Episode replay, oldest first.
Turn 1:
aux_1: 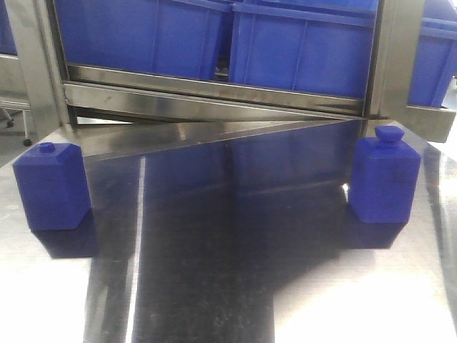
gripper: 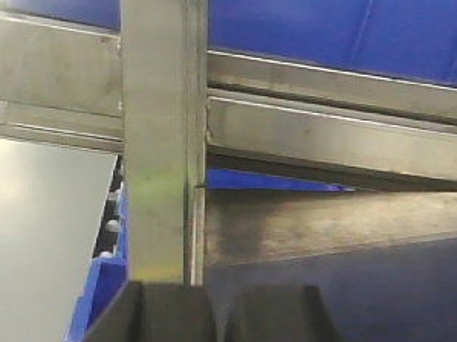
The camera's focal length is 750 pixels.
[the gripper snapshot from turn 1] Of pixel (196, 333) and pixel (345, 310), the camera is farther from pixel (345, 310).
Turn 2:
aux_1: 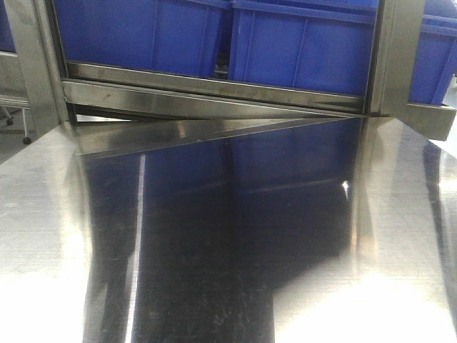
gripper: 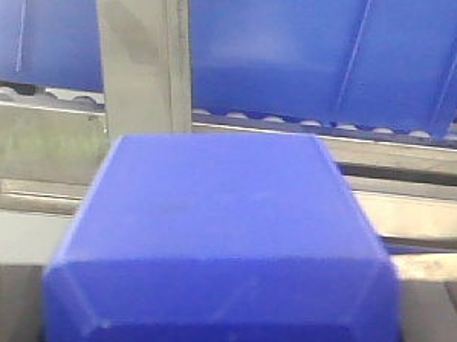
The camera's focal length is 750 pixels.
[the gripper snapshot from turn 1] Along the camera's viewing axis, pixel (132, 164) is 56.4 centimetres out.
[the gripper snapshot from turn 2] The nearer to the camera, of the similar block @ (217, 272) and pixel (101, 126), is the similar block @ (217, 272).
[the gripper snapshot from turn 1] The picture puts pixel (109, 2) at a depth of 61.9 centimetres.
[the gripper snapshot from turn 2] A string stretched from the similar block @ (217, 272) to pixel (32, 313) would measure 2.7 centimetres.
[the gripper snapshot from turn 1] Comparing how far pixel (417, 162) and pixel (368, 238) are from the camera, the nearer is pixel (368, 238).
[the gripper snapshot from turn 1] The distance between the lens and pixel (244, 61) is 59.9 centimetres.
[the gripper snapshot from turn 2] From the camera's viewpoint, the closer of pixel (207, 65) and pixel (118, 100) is pixel (118, 100).
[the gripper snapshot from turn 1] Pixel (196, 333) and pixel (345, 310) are 32.8 centimetres apart.
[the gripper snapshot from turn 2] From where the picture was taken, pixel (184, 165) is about 11.3 centimetres away.
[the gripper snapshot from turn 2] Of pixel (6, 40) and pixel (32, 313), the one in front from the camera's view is pixel (32, 313).
